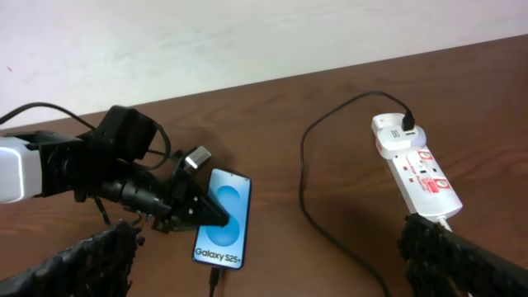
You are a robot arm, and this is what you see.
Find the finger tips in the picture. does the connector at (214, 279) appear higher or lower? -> Lower.
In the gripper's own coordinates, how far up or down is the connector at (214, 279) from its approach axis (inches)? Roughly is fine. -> Down by 10in.
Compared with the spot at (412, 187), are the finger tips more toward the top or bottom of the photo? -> Bottom.
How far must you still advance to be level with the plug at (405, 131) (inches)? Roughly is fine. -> Approximately 13in.
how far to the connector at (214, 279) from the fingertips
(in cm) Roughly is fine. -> Approximately 34cm.
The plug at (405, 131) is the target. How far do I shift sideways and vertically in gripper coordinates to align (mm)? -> Right by 225mm, down by 82mm.
